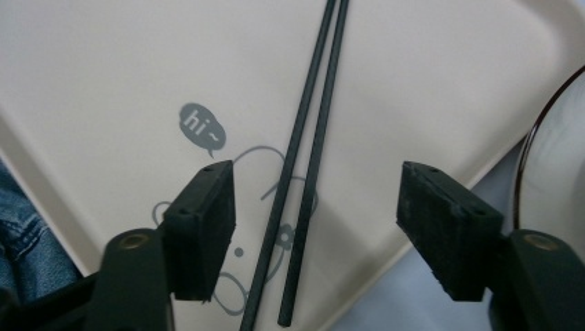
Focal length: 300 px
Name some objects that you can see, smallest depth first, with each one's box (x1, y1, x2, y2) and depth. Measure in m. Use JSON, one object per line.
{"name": "black chopstick", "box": [279, 0, 349, 327], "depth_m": 0.140}
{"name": "black chopstick", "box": [240, 0, 335, 331], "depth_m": 0.142}
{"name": "white tray", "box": [0, 0, 585, 330], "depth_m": 0.166}

